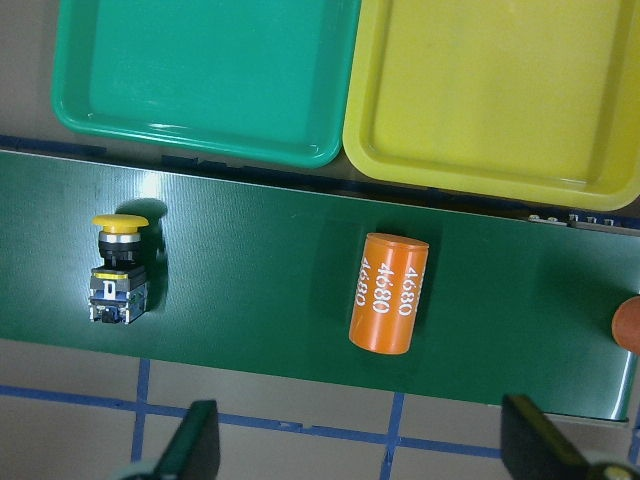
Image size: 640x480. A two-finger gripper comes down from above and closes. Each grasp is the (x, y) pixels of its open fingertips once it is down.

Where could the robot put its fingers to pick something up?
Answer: [[94, 263], [157, 267]]

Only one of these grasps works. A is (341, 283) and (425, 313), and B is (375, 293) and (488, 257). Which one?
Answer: A

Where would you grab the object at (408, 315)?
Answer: [[341, 282], [428, 296]]

